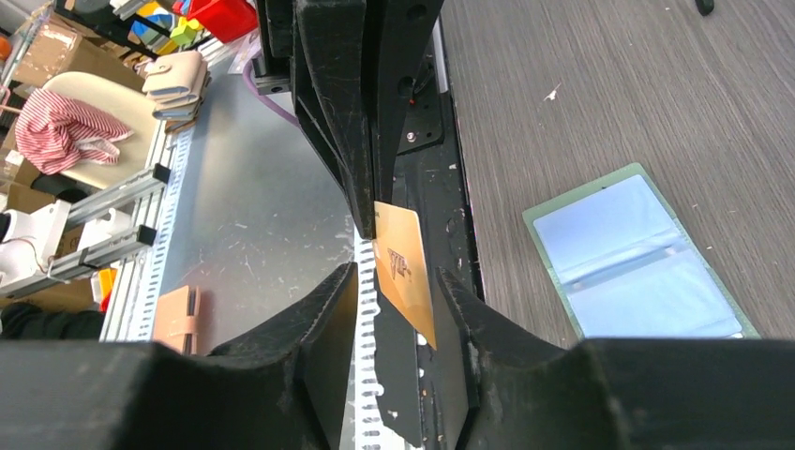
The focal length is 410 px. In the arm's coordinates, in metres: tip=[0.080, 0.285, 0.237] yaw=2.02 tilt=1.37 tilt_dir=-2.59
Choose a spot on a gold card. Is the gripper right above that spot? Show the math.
Gold card: at (401, 269)
Spot straight below the gripper: (518, 357)
Error right in the image: about -0.007 m
Error up in the image: about 0.010 m
Image right, in the arm's axes = (cos(yaw), sin(yaw)) = (cos(2.02), sin(2.02)) = (-0.434, 0.901)
Image up, in the arm's axes = (-sin(yaw), cos(yaw)) = (-0.901, -0.434)
Move = error right * image right + error up * image up = -0.007 * (-0.434, 0.901) + 0.010 * (-0.901, -0.434) = (-0.006, -0.011) m
New position = tip + move = (0.080, 0.285) + (-0.006, -0.011) = (0.074, 0.274) m
Length of the move = sqrt((-0.006)^2 + (-0.011)^2) = 0.013 m
Lined up (within 0.02 m)? 0.013 < 0.02, so yes
